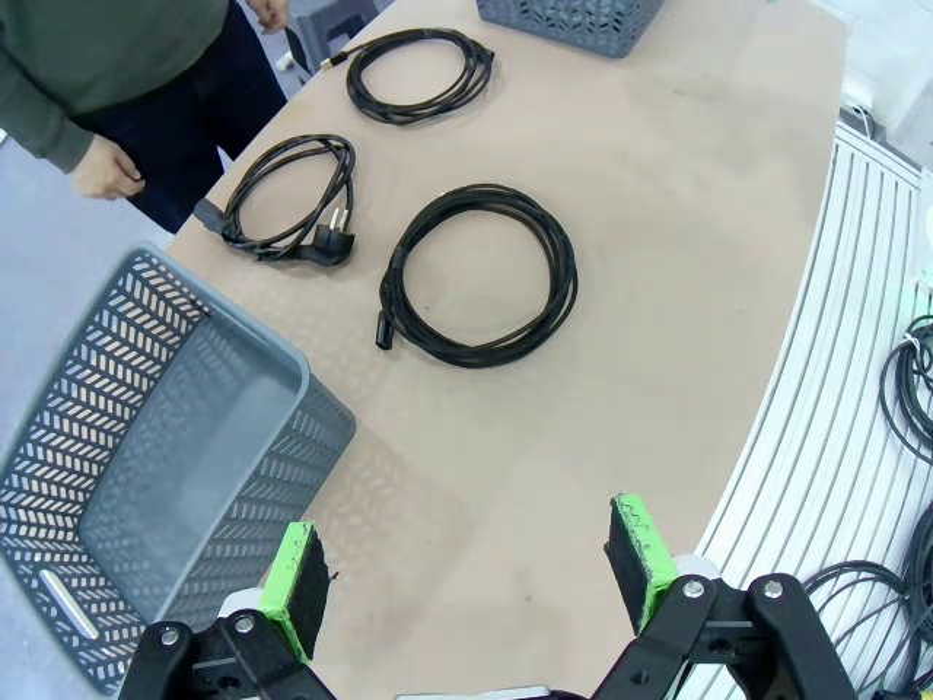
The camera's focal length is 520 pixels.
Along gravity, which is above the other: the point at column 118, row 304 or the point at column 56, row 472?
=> point at column 118, row 304
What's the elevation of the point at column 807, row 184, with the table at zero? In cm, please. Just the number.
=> 0.0
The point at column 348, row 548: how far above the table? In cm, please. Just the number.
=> 0.0
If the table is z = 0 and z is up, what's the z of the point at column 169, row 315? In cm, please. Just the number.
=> 4.0
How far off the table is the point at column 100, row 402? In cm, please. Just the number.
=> 5.3
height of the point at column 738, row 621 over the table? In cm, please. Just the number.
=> 30.3
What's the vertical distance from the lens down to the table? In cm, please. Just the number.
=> 40.7
